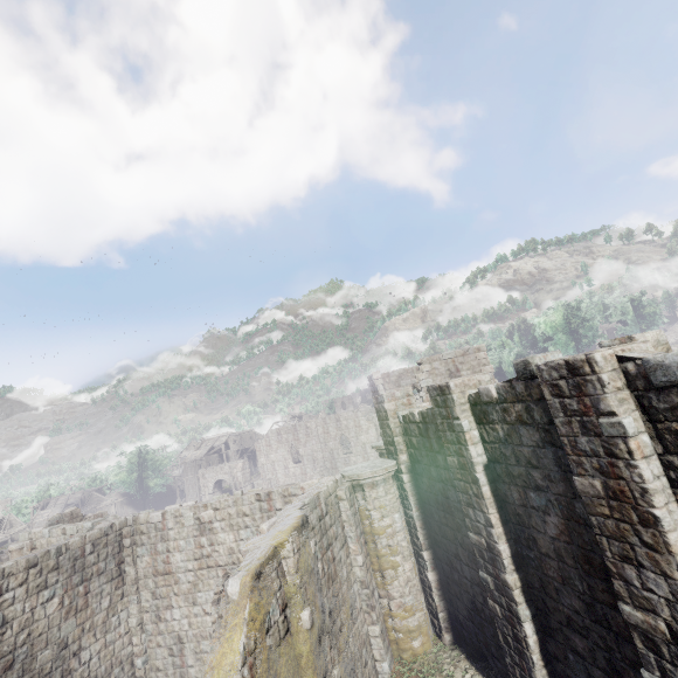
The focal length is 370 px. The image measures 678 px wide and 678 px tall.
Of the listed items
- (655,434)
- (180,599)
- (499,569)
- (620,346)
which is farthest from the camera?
(180,599)

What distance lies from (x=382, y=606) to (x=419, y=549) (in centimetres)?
224

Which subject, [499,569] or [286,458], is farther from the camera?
[286,458]

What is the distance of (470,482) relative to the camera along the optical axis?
9.81 metres

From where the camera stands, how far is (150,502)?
3025 inches

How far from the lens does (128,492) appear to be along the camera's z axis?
74.3 meters

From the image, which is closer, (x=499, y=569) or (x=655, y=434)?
(x=655, y=434)

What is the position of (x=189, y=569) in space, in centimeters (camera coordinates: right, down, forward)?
(-589, 915, 1500)

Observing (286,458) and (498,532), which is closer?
(498,532)

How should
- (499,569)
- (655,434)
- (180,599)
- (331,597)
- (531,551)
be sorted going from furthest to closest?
(180,599), (331,597), (499,569), (531,551), (655,434)

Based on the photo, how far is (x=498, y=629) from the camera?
9.78 m

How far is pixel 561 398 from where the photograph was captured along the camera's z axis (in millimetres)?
6652

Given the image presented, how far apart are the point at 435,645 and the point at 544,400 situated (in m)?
10.9

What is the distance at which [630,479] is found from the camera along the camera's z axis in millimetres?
5740

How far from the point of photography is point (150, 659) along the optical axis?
1504cm

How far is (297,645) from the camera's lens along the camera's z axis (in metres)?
8.23

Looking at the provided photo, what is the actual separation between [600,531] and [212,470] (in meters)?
61.8

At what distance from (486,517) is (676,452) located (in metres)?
4.98

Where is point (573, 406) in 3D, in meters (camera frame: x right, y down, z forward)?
(4.02, 1.17, 6.46)

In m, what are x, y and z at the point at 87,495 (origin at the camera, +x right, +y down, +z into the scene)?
(-53.22, 33.12, 79.71)

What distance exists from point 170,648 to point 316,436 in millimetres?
40208

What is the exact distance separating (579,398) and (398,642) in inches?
460

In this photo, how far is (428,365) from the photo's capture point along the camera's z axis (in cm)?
2130
